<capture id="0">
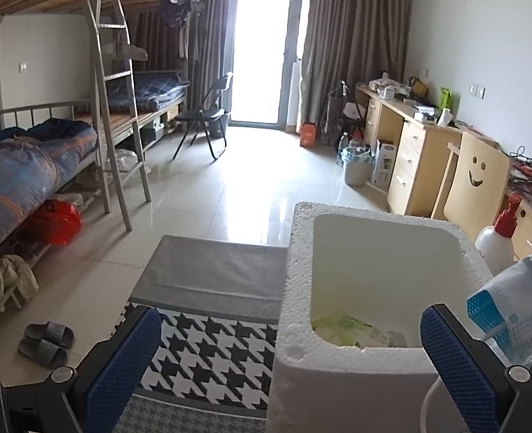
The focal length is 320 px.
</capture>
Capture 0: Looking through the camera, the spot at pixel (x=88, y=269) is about 5 feet away.
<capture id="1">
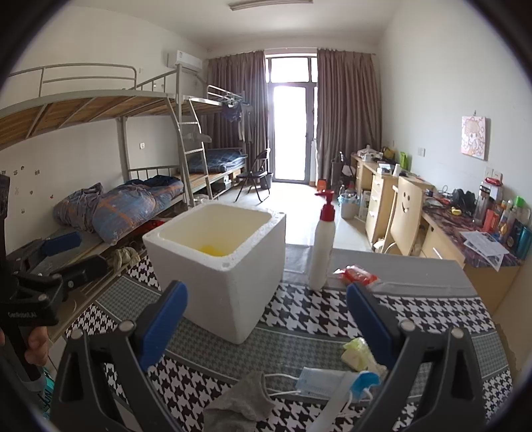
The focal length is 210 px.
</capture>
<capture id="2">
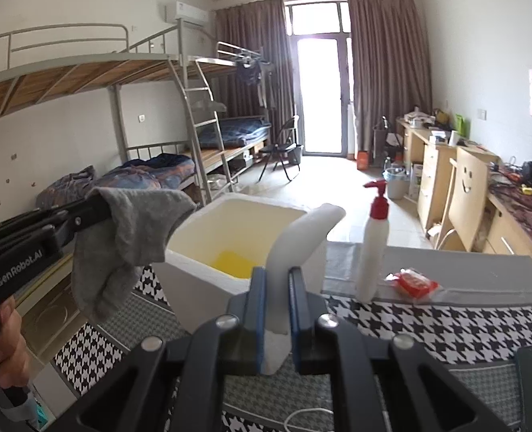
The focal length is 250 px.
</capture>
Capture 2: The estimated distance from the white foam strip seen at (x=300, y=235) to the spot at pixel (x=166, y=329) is 1 foot.
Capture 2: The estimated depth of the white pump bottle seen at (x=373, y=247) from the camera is 1 foot.
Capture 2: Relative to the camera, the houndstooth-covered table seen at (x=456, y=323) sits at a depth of 1 foot.
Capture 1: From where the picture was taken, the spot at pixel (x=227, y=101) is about 8 feet away.
